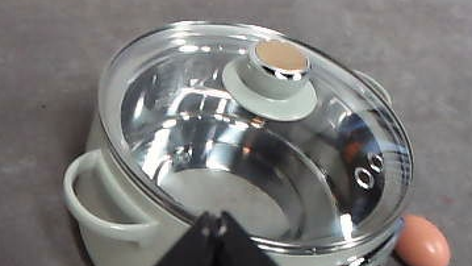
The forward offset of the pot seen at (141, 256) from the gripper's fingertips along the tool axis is 21 cm.
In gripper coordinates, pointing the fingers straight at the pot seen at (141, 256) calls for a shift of 5 cm left and 15 cm down.
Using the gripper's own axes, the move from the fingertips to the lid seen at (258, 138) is 4 cm right, 15 cm down and 39 cm forward.
